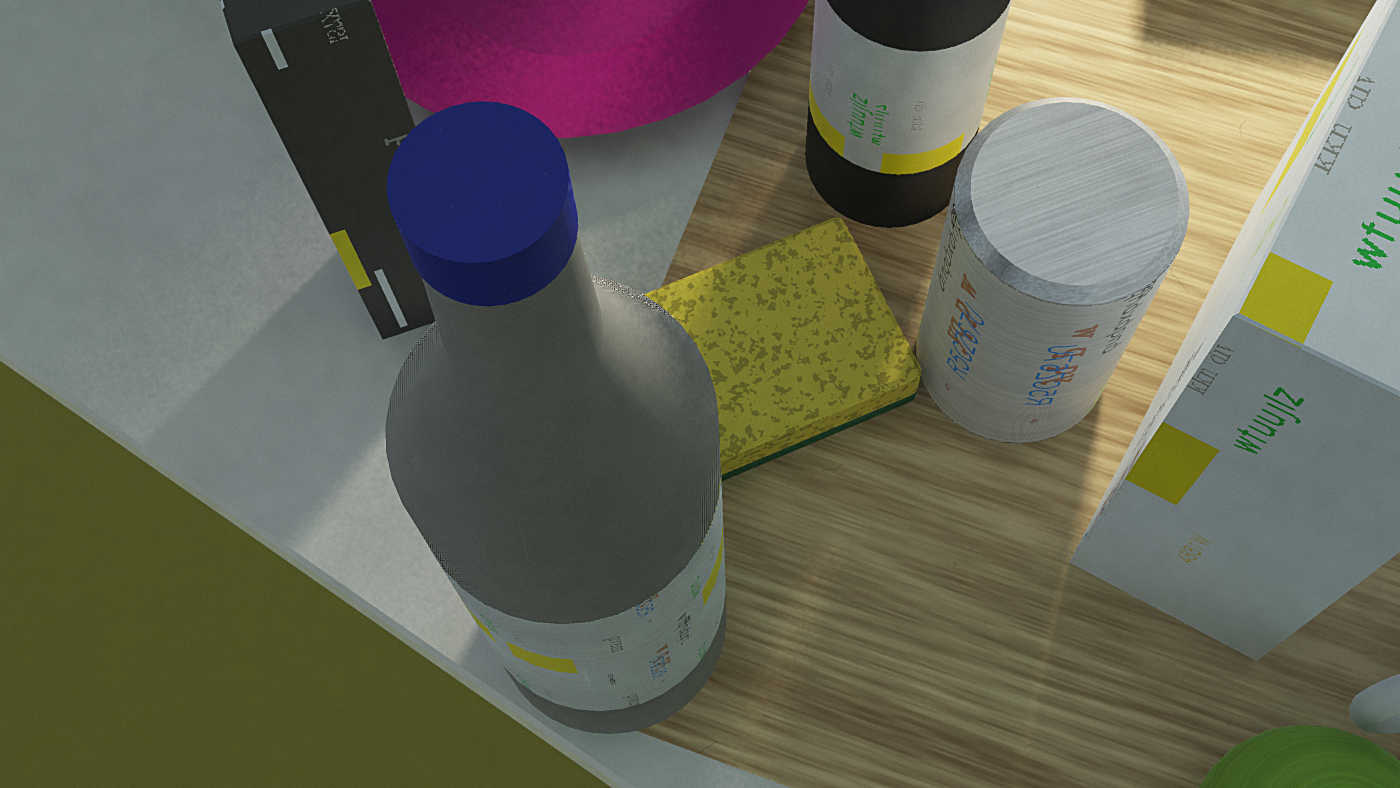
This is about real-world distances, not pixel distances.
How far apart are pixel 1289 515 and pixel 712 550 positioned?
0.498ft

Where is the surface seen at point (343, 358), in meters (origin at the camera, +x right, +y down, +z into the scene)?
(-0.125, -0.012, 0.595)

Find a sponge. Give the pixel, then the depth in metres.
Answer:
(793, 343), 0.566 metres

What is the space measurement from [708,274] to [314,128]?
0.519 feet

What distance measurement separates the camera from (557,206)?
0.905 feet

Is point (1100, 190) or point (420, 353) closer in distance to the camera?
point (420, 353)

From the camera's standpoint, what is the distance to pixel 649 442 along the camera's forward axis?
35.7 cm

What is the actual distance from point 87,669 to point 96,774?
9.3 centimetres

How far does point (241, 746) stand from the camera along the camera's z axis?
1455 millimetres

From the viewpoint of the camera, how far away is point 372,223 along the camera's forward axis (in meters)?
0.523

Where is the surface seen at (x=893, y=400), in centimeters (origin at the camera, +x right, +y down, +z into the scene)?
(6.5, 0.2, 57.3)

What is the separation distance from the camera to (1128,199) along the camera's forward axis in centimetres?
47.4

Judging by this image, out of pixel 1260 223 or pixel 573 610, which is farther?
pixel 1260 223

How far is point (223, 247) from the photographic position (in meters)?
0.612

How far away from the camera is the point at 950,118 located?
0.543 metres

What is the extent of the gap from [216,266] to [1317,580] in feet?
1.263

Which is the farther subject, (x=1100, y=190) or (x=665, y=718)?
(x=665, y=718)

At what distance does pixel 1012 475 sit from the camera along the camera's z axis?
22.56 inches
